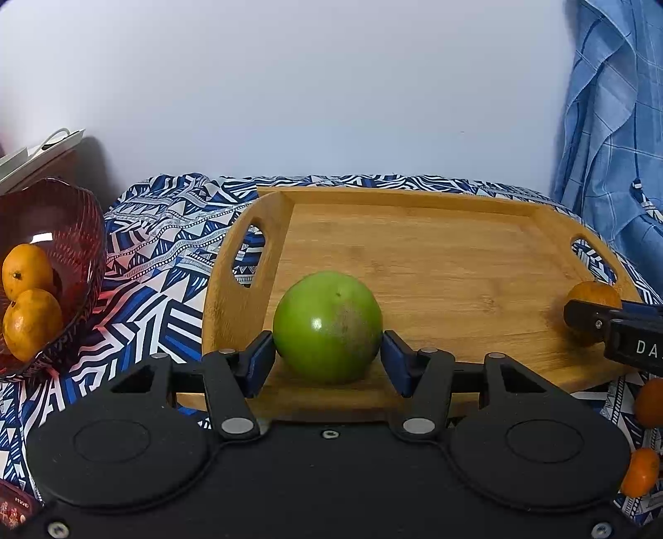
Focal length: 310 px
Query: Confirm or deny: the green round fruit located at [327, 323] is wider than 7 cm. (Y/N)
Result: N.
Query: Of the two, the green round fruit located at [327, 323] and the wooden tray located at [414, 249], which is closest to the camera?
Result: The green round fruit.
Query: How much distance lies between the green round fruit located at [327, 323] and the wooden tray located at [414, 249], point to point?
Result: 17 cm.
